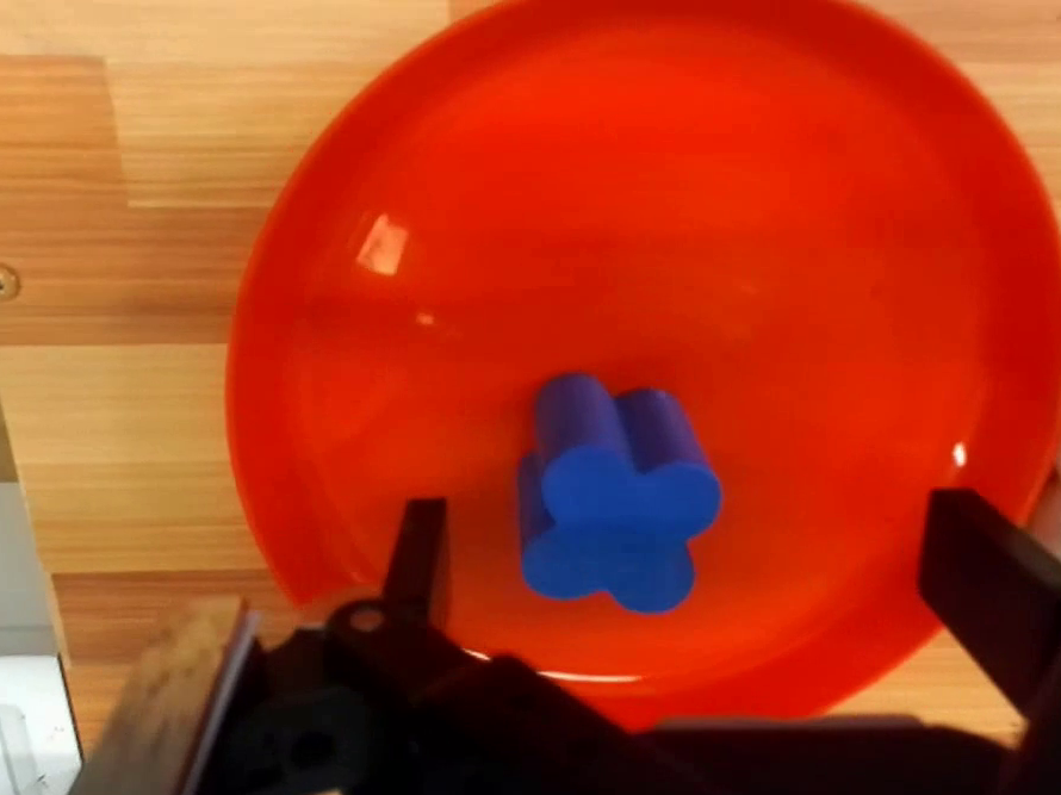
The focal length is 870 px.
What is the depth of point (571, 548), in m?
0.200
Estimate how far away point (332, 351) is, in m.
0.211
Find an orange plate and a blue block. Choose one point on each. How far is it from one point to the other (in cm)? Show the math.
Orange plate: at (683, 240), depth ≈ 21.0 cm
Blue block: at (619, 494), depth ≈ 19.5 cm
Gap across the image ≈ 6.2 cm
Depth gap = 21.0 - 19.5 = 1.5 cm
Distance = √(gap across the image² + depth gap²) = √(6.2² + 1.5²) = 6.4 cm
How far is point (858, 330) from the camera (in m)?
0.220
